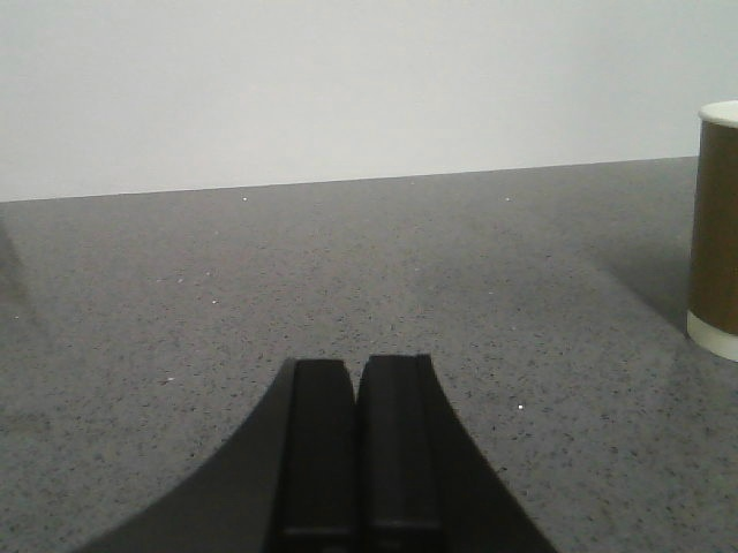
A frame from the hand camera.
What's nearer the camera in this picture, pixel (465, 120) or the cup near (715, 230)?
the cup near (715, 230)
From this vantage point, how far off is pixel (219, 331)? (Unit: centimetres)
36.7 centimetres
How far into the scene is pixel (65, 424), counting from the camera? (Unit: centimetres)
28.7 centimetres
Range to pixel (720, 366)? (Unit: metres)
0.311 metres
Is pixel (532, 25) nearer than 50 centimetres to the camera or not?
no
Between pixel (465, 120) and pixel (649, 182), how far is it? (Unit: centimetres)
21.5 centimetres
